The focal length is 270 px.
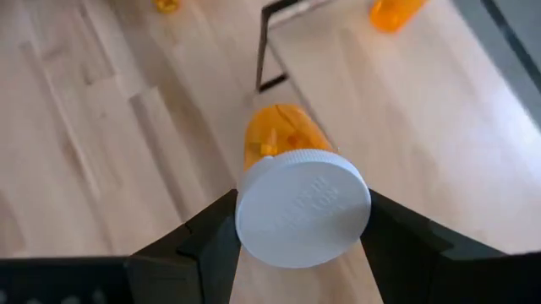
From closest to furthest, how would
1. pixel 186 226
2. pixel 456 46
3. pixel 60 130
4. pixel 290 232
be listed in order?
pixel 186 226, pixel 290 232, pixel 456 46, pixel 60 130

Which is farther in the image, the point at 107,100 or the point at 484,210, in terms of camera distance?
the point at 107,100

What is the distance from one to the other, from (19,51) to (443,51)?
536mm

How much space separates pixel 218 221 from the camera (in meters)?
0.074

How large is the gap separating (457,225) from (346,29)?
8.07 inches

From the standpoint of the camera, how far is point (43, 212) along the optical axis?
0.349m

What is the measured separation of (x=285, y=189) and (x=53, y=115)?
422 mm

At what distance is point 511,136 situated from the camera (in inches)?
10.07

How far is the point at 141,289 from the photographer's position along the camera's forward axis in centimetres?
3.8

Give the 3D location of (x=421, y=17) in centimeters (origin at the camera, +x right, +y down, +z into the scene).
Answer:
(14.3, -13.2, 26.6)

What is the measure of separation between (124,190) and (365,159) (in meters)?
0.309

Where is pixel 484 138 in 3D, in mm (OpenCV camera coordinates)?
(195, -12, 253)

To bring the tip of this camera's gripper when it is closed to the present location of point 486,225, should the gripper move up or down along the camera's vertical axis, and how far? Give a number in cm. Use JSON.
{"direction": "down", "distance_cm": 4.7}

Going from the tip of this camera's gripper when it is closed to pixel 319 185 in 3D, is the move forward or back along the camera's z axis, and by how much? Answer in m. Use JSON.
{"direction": "back", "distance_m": 0.022}

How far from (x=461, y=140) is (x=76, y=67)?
48.5cm

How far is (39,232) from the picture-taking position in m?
0.344

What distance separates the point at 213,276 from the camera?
0.068m

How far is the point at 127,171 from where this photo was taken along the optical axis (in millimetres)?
367

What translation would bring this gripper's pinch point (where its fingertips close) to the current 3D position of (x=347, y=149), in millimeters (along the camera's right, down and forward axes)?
(53, -20, 134)

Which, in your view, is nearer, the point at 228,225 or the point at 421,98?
the point at 228,225

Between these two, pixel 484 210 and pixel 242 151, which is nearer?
pixel 484 210

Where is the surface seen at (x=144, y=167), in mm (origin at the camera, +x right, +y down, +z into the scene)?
(-179, 22, 369)

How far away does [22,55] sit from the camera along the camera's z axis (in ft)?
1.241

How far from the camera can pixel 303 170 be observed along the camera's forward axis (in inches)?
3.32

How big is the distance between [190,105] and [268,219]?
0.334m

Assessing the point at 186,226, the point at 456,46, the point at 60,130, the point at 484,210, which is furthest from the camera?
the point at 60,130

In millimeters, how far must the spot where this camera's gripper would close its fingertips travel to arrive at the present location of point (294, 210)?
21
